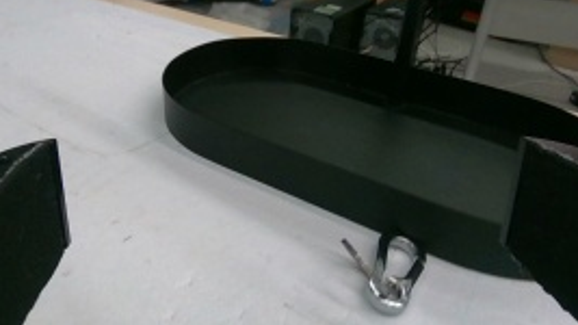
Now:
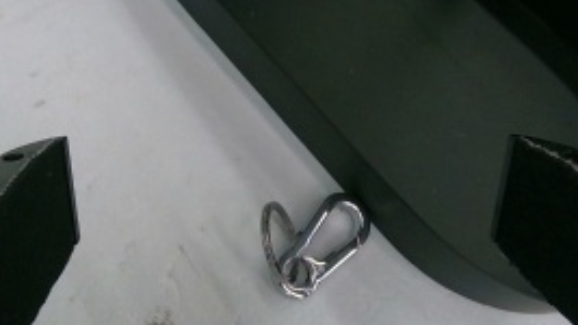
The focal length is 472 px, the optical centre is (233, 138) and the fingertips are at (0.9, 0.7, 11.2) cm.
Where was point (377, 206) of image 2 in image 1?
[420, 236]
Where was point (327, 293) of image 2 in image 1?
[420, 306]
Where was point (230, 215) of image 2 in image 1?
[313, 273]
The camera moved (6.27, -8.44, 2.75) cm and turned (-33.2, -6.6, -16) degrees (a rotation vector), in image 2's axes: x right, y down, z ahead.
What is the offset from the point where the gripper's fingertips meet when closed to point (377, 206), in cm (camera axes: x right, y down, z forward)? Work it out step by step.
Match in image 1: (420, 236)
Lens distortion: small
Corrected for the turn = (420, 236) rotated by (33.2, 6.6, 16) degrees = (494, 16)
Parallax in y = 16 - 206 = -190 px
Pixels from centre = 16 - 138 = -122 px
Depth = (focal length × move down - pixels from centre × move ahead) / parallax = (472 × (-8.44) - (-122) × 2.75) / (-190) = (-3983.68 - (-335.5)) / (-190) = -3648.18 / (-190) = 19.2 cm
Right of the camera = (x - centre x) × depth / focal length = (377 - 233) × 19.2 / 472 = 5.9 cm
Down from the camera = (y - centre y) × depth / focal length = (206 - 138) × 19.2 / 472 = 2.8 cm
Offset = (right, down, depth) - fingertips = (5.9, 2.8, 19.2) - (0.9, 0.7, 11.2) = (5.0, 2.1, 8.0) cm
Is that point where the fingertips would close? no
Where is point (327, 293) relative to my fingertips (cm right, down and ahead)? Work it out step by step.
Match in image 1: (420, 306)
Lens distortion: small
Corrected for the turn = (420, 306) rotated by (33.2, 6.6, 16) degrees = (457, 81)
Parallax in y = 81 - 293 = -212 px
Pixels from centre = 81 - 138 = -57 px
Depth = (focal length × move down - pixels from centre × move ahead) / parallax = (472 × (-8.44) - (-57) × 2.75) / (-212) = (-3983.68 - (-156.75)) / (-212) = -3826.93 / (-212) = 18.1 cm
Right of the camera = (x - centre x) × depth / focal length = (327 - 233) × 18.1 / 472 = 3.6 cm
Down from the camera = (y - centre y) × depth / focal length = (293 - 138) × 18.1 / 472 = 5.9 cm
Offset = (right, down, depth) - fingertips = (3.6, 5.9, 18.1) - (0.9, 0.7, 11.2) = (2.7, 5.2, 6.9) cm
Is that point where the fingertips would close? no
